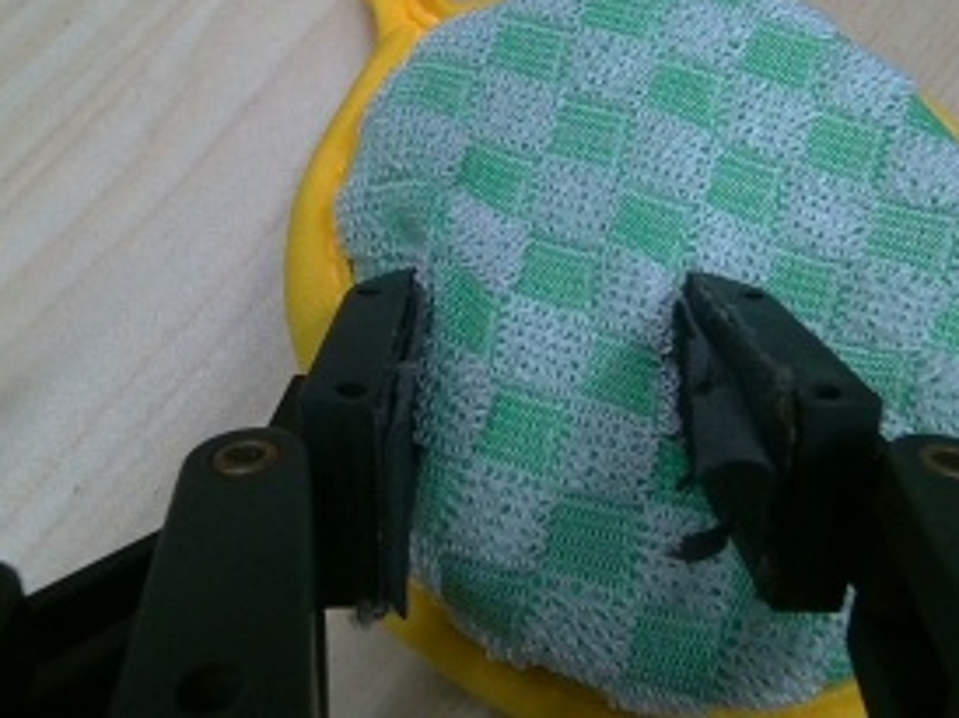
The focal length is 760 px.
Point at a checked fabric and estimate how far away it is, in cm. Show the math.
Location: (638, 131)
Opposite edges: (424, 581), (900, 78)
Size in the image = sqrt((900 - 424)**2 + (581 - 78)**2) = 693 px
True size ~ 8.6 cm
Depth = focal length * true size / size in the image = 760 * 8.6 / 693 = 9.4 cm
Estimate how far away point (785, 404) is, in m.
0.07
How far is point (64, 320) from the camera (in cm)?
12.7
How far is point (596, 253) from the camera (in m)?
0.09
